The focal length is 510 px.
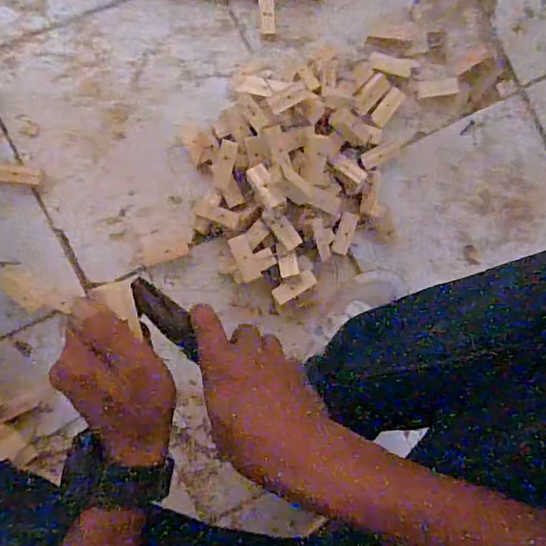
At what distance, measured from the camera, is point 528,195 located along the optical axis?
2.142ft

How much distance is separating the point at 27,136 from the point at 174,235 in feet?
0.664

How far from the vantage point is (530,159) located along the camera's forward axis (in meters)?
0.656

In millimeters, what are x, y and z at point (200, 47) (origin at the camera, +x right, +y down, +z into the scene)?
(-87, -274, 630)

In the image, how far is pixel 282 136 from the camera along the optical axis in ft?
1.849

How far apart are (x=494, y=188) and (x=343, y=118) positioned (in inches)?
8.82

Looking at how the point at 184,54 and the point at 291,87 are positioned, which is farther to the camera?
the point at 184,54

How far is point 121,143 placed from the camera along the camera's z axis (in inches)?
24.41

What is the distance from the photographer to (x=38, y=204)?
0.601 metres

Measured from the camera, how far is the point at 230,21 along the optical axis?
632 millimetres

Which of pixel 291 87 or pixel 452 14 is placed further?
pixel 452 14

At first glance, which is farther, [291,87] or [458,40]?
[458,40]

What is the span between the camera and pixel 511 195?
0.650m

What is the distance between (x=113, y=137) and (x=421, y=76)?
0.387 metres

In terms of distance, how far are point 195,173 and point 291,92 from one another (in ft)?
0.482

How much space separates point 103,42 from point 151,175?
0.169 metres

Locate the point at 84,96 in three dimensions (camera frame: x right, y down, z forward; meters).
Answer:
(-0.222, -0.209, 0.621)

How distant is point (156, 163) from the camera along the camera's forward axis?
618 millimetres

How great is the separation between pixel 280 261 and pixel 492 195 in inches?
11.81

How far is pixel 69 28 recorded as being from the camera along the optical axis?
0.624 m

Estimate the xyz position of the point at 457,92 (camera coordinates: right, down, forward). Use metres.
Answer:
(0.235, -0.229, 0.646)
